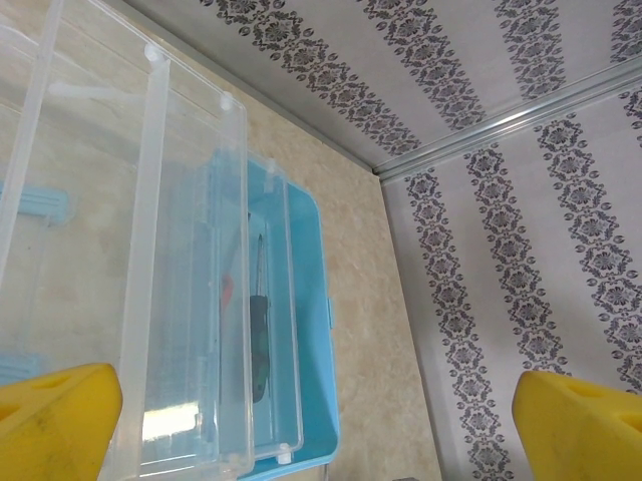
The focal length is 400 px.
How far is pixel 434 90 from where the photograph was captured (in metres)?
0.661

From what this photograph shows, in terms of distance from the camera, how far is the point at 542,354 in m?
0.684

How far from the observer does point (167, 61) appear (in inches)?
9.22

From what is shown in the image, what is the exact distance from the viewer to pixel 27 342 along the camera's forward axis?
0.243 m

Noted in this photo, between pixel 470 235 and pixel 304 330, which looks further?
pixel 470 235

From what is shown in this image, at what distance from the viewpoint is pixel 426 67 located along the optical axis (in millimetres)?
602

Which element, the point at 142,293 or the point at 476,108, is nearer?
the point at 142,293

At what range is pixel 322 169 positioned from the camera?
25.31 inches

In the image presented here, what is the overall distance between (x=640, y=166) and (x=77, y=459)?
82.8cm

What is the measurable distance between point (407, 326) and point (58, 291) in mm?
618

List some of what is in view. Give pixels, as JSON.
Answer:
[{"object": "clear lid", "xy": [181, 251]}]

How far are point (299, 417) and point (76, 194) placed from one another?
0.235m

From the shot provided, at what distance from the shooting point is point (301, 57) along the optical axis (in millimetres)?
541

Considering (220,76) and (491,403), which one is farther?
(491,403)

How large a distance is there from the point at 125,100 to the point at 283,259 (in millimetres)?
218

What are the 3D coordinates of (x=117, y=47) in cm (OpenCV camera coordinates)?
(-11.3, -11.3, 22.4)

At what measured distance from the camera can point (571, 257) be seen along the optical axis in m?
0.680

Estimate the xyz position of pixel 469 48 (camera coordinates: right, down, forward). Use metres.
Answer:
(0.229, -0.288, 0.576)
